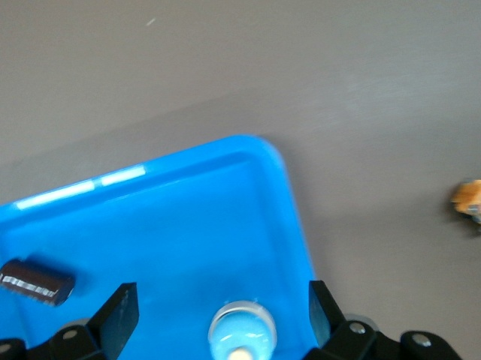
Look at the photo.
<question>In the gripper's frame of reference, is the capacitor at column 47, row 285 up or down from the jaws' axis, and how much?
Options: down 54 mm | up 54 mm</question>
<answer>down 54 mm</answer>
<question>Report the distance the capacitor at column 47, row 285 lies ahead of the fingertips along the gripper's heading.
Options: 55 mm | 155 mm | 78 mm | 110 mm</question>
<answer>110 mm</answer>
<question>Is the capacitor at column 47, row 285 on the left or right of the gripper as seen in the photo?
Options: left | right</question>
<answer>left</answer>
